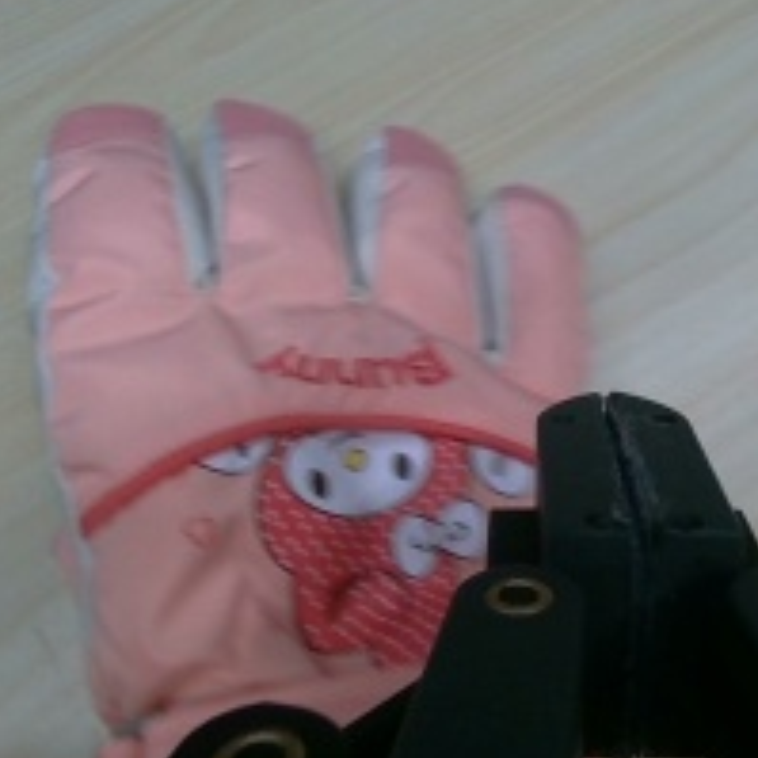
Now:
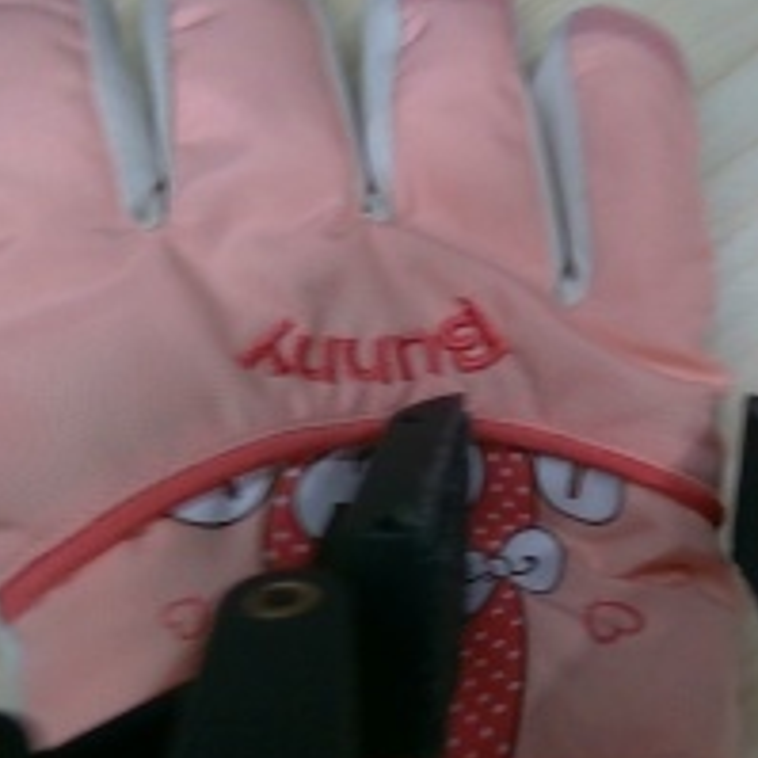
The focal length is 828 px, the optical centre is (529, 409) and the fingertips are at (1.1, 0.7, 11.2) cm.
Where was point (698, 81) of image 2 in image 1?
[585, 238]
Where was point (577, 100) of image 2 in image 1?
[505, 240]
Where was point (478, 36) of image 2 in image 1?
[438, 192]
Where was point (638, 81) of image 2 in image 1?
[545, 233]
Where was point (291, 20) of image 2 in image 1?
[304, 169]
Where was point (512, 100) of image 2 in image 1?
[459, 236]
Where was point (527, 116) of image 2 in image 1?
[469, 247]
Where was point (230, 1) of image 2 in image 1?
[264, 154]
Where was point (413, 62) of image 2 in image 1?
[394, 204]
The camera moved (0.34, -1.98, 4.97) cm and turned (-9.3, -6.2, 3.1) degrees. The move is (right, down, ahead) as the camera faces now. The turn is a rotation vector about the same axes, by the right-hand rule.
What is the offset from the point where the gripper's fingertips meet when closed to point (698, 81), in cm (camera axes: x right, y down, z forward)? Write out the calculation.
In image 1: (585, 238)
Lens distortion: small, but the parallax is too slight for a reliable depth
Estimated depth ≈ 14.2 cm
Right of the camera = (x − centre x) × depth / focal length = (698 − 529) × 14.2 / 828 = 2.9 cm
Down from the camera = (y − centre y) × depth / focal length = (81 − 409) × 14.2 / 828 = -5.6 cm
Offset = (right, down, depth) − fingertips = (2.9, -5.6, 14.2) − (1.1, 0.7, 11.2) = (1.8, -6.3, 3.0) cm
Between the fingers? no
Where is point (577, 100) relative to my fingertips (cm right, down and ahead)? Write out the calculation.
In image 1: (505, 240)
Lens distortion: small
Corrected for the turn = (505, 240) rotated by (9.3, 6.2, -3.1) degrees = (583, 92)
Shift in y = 92 − 100 = -8 px, too small to triangulate
Estimated depth ≈ 12.0 cm
Right of the camera = (x − centre x) × depth / focal length = (577 − 529) × 12.0 / 828 = 0.7 cm
Down from the camera = (y − centre y) × depth / focal length = (100 − 409) × 12.0 / 828 = -4.5 cm
Offset = (right, down, depth) − fingertips = (0.7, -4.5, 12.0) − (1.1, 0.7, 11.2) = (-0.4, -5.2, 0.8) cm
Between the fingers? no
